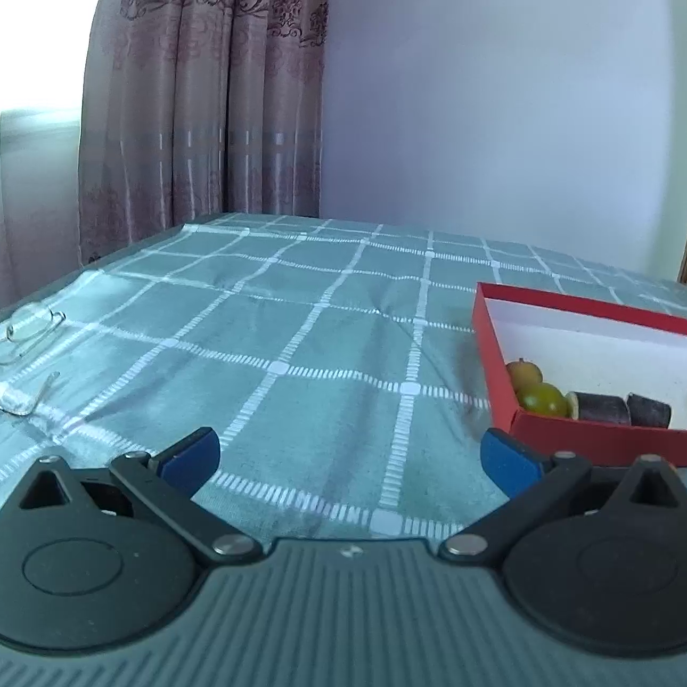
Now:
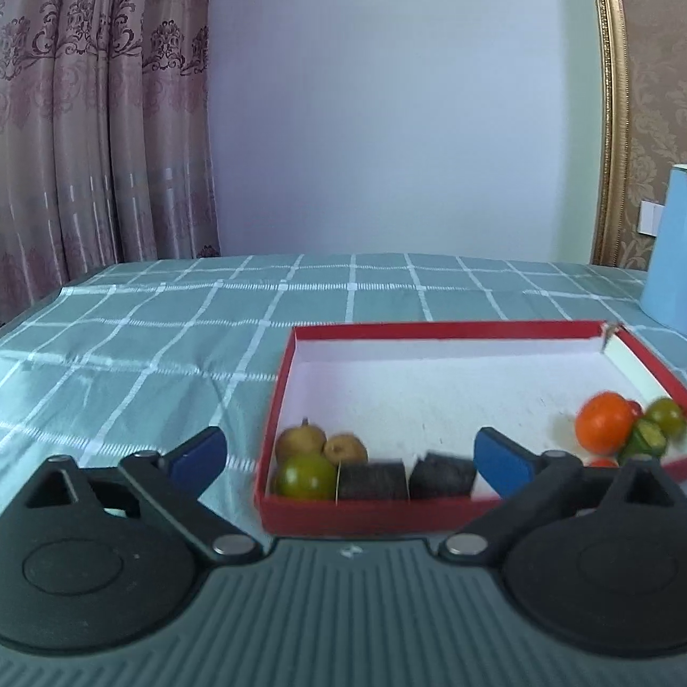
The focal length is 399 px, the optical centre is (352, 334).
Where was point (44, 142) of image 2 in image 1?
[165, 85]
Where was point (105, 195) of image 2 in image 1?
[219, 148]
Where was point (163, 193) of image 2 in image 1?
[272, 156]
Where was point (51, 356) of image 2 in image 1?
[191, 281]
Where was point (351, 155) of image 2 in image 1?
[464, 148]
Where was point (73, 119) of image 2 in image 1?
[199, 66]
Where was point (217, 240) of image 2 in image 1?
[318, 212]
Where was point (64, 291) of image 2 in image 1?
[187, 227]
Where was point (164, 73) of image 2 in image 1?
[284, 41]
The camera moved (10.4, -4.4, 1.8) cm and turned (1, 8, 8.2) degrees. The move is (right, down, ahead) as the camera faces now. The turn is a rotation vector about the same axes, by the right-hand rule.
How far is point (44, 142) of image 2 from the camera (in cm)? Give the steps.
In image 1: (165, 85)
Lens distortion: too large to triangulate
Estimated depth ≈ 59.9 cm
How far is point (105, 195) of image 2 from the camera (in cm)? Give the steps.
In image 1: (219, 148)
Lens distortion: too large to triangulate
Estimated depth ≈ 83.1 cm
